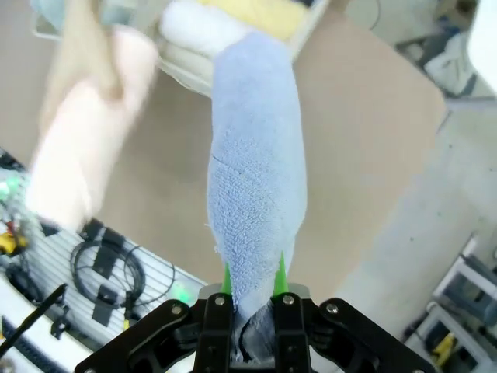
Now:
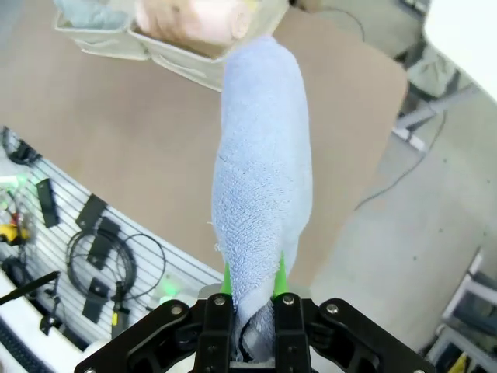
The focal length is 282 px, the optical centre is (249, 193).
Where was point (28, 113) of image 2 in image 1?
[11, 123]
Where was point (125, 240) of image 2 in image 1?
[131, 250]
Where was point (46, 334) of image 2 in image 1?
[58, 338]
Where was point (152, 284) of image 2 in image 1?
[162, 291]
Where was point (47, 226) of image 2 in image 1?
[47, 234]
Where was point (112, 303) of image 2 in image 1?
[122, 309]
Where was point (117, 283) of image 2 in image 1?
[127, 292]
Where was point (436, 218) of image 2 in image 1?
[436, 202]
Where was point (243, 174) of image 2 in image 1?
moved
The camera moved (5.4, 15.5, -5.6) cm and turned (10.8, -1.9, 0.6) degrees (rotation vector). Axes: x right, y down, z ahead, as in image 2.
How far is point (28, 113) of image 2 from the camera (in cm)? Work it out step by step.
Match in image 1: (11, 123)
Lens distortion: too large to triangulate
Depth ≈ 58.7 cm
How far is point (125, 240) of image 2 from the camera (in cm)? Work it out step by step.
Match in image 1: (131, 250)
Lens distortion: too large to triangulate
Depth ≈ 72.2 cm
